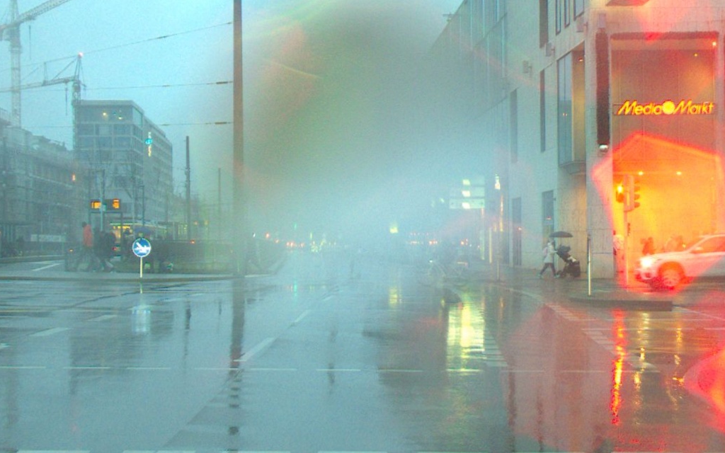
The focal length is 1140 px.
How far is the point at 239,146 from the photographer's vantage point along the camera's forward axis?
45.8 meters

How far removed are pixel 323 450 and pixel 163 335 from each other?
1261 inches

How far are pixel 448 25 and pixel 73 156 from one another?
23.4 m

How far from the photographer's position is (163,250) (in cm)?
3952

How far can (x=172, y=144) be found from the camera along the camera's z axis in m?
39.5

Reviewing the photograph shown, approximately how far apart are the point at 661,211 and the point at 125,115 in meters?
24.9

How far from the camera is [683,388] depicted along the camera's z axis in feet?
37.9

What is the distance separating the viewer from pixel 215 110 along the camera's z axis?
39836mm

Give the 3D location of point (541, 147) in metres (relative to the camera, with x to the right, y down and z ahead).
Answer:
(8.59, -3.61, 54.60)

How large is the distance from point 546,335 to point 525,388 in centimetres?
277

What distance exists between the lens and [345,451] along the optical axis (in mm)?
8050

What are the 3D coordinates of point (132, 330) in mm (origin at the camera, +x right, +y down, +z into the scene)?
(-7853, 3409, 39214)

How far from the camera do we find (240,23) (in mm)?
45895

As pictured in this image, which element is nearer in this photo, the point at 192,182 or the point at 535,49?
the point at 192,182

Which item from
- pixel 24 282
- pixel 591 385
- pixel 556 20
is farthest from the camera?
pixel 556 20

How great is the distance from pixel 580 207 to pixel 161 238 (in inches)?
796

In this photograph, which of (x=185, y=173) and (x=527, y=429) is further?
(x=527, y=429)

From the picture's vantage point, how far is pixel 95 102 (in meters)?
38.9

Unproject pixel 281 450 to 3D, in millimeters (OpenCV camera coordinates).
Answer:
(-579, 1530, 8177)

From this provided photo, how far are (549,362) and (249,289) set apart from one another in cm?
1679

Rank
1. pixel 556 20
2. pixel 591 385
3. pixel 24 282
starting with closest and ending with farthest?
pixel 24 282 < pixel 591 385 < pixel 556 20

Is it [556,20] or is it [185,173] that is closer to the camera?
[185,173]

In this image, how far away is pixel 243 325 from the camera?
39879 millimetres
